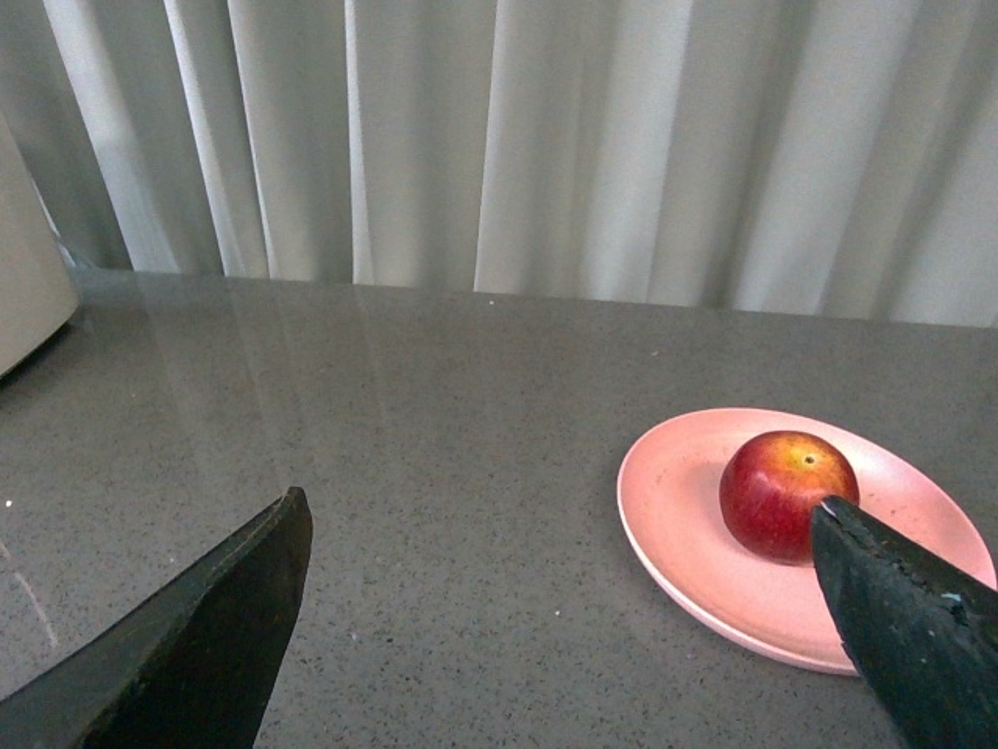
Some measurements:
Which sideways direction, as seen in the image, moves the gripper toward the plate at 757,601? Right.
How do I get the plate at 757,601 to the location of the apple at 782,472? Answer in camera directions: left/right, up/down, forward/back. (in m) 0.01 meters right, 0.08 meters up, 0.00 meters back.
